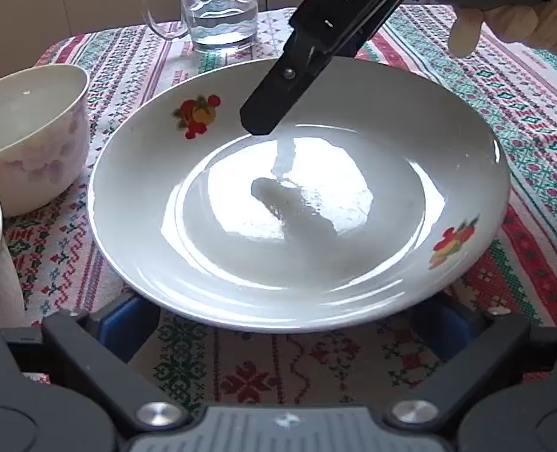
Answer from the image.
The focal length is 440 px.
Query: Depth estimate for pixel (344,264), please.
Result: About 169 mm.
Query: Looking from the camera, how much further away is pixel (412,56) than pixel (378,397)?
Result: About 196 mm.
Query: Could you tell me how far apart pixel (226,394) and pixel (378,397) really are?
Result: About 52 mm.
Query: Which one is more in the foreground, pixel (226,394) or pixel (427,308)?
Result: Pixel (427,308).
Query: what is distance of pixel (551,412) to the camera
Result: About 55 mm.
Query: Calculate the distance from pixel (503,415) to pixel (412,56).
Result: About 336 mm.
Query: What's the depth of pixel (503,415) in this frame?
Result: About 57 mm.
